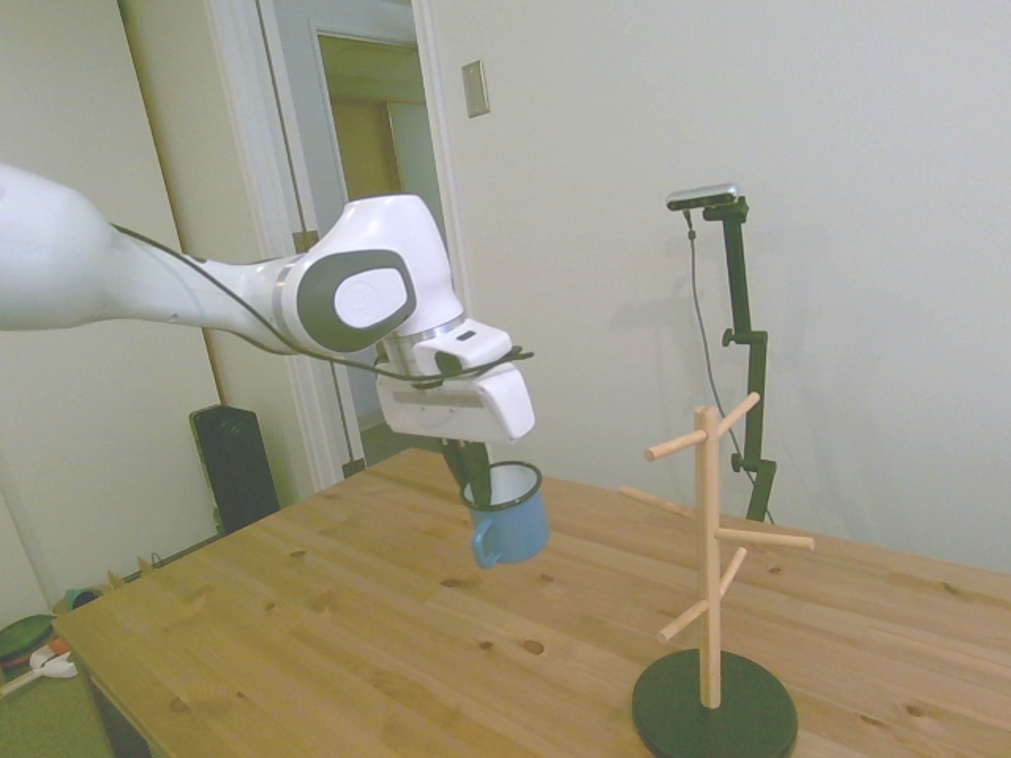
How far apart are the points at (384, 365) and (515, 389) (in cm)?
18.9
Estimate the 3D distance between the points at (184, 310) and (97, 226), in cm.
13.2
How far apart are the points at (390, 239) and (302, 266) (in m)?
0.084
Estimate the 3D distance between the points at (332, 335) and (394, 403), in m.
0.189
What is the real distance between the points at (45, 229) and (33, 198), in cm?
2.0
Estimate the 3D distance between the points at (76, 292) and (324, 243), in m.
0.186
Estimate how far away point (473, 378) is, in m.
0.576
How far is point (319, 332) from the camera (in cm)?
51.8
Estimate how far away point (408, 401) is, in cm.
67.7
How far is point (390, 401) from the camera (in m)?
0.700
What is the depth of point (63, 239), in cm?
39.3
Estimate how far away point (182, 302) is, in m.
0.544
